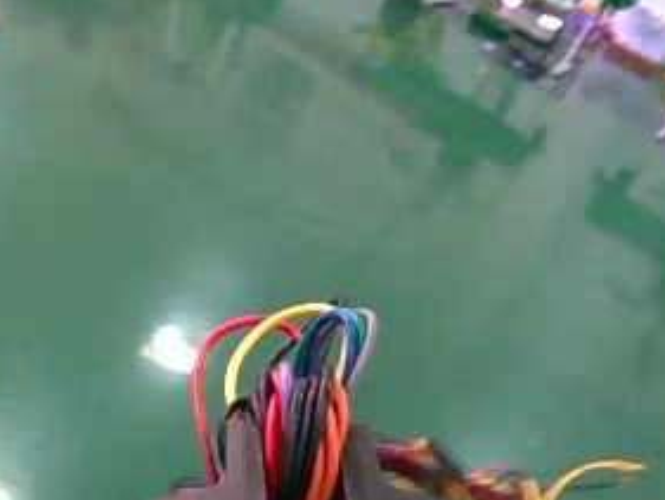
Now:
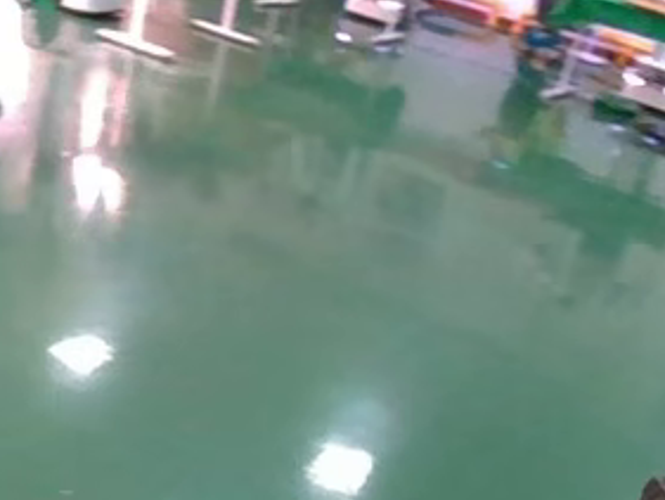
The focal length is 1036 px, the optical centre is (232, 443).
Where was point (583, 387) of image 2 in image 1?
[422, 286]
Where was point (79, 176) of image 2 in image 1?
out of view
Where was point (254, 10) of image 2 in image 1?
out of view
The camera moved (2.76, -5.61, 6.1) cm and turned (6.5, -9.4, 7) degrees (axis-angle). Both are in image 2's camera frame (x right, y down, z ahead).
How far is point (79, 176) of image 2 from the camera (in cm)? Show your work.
Match in image 1: out of view, so can't triangulate
Estimated depth ≈ 349.6 cm
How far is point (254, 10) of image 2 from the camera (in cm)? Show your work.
Match in image 1: out of view, so can't triangulate
Estimated depth ≈ 632.9 cm
